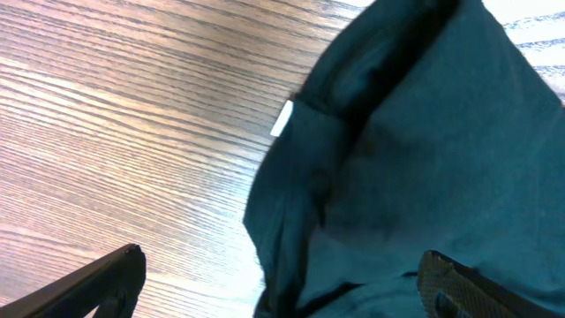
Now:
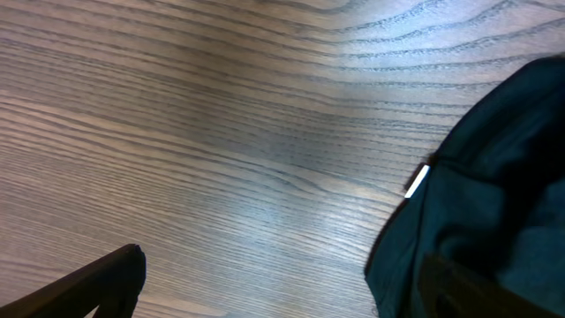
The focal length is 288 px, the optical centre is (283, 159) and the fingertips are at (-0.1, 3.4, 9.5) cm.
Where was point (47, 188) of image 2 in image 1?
[64, 164]
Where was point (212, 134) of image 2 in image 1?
[229, 114]
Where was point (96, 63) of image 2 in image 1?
[115, 37]
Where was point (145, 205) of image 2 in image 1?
[159, 185]
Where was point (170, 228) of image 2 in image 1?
[183, 208]
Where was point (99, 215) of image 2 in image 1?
[114, 193]
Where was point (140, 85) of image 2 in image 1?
[159, 61]
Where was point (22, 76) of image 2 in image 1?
[41, 49]
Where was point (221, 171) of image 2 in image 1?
[237, 153]
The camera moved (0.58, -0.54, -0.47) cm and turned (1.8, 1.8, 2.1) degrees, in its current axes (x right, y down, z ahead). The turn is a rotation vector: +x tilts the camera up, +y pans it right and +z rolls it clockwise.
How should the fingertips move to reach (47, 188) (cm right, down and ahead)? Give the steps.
Match in image 1: (64, 164)
Lens distortion: small
With the camera's turn undone = (64, 164) rotated by (-1.8, -1.8, -2.1) degrees = (50, 182)
Shift in y = 182 - 188 = -6 px, too small to triangulate
Depth: about 23.3 cm
Right of the camera: about -19.4 cm
Down from the camera: about 2.4 cm
Offset = (right, down, depth) - fingertips = (-19.4, 2.4, 23.3) - (-0.1, 3.4, 9.5) = (-19.3, -1.0, 13.8) cm
Between the fingers? no
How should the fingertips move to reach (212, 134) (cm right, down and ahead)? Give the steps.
Match in image 1: (229, 114)
Lens distortion: small
With the camera's turn undone = (229, 114) rotated by (-1.8, -1.8, -2.1) degrees = (218, 125)
Shift in y = 125 - 134 = -9 px, too small to triangulate
Depth: about 19.7 cm
Right of the camera = (x - centre x) * depth / focal length = (212 - 283) * 19.7 / 288 = -4.9 cm
Down from the camera = (y - centre y) * depth / focal length = (134 - 159) * 19.7 / 288 = -1.7 cm
Offset = (right, down, depth) - fingertips = (-4.9, -1.7, 19.7) - (-0.1, 3.4, 9.5) = (-4.8, -5.1, 10.2) cm
Between the fingers? no
